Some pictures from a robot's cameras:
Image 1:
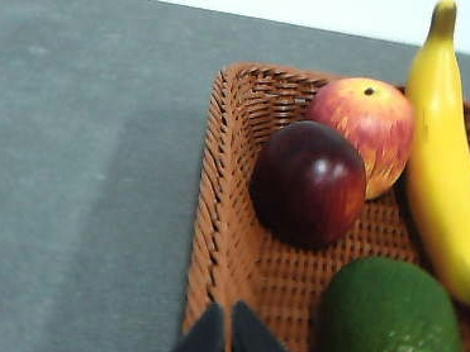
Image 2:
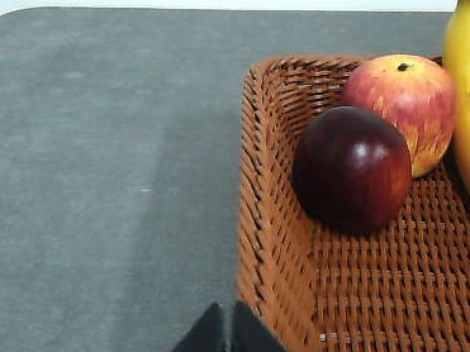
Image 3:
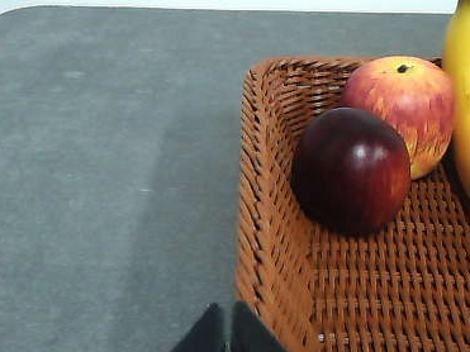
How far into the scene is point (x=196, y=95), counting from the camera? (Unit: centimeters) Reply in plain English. 49.1 cm or so.
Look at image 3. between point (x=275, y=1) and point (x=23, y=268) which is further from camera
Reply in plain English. Point (x=275, y=1), I'd say.
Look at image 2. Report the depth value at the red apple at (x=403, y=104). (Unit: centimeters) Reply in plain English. Estimated at 33.0 cm.
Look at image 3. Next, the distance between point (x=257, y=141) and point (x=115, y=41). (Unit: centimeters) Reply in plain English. About 35.9 cm apart.
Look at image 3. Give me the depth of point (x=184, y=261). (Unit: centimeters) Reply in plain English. About 31.2 cm from the camera.
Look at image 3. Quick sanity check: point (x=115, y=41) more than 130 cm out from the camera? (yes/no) no
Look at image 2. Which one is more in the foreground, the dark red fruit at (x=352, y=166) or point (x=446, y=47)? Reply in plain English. The dark red fruit at (x=352, y=166) is closer to the camera.
